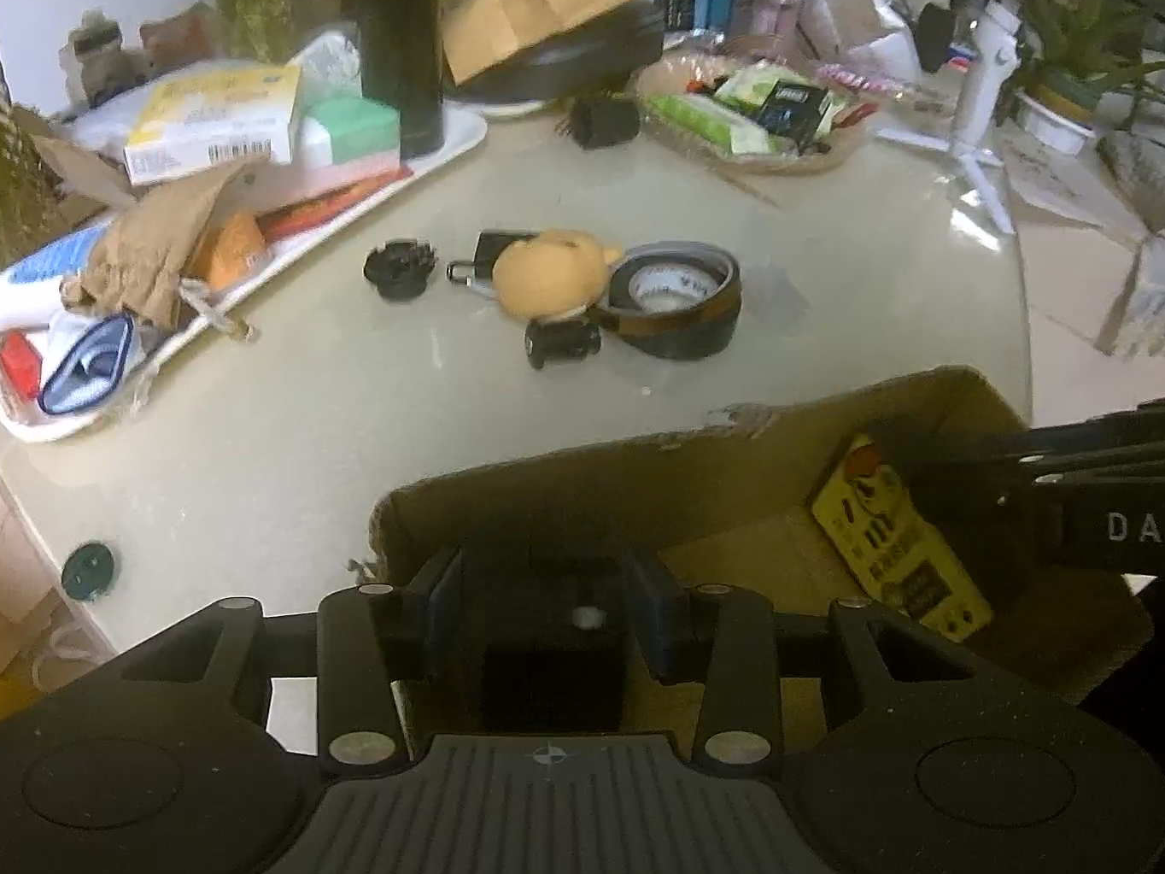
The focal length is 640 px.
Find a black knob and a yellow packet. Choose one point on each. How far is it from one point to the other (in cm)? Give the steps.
Black knob: at (401, 268), depth ≈ 34.4 cm
Yellow packet: at (896, 537), depth ≈ 20.8 cm
Difference in the image plane ≈ 24.7 cm
Depth difference = 34.4 − 20.8 = 13.6 cm
Straight-line distance = √(difference in the image plane² + depth difference²) = √(24.7² + 13.6²) = 28.2 cm
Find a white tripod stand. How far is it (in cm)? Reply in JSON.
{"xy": [981, 93], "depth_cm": 44.9}
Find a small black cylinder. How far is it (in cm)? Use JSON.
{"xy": [563, 343], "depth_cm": 30.9}
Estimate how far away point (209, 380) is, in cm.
31.2
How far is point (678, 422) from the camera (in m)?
0.301
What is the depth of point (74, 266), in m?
0.307
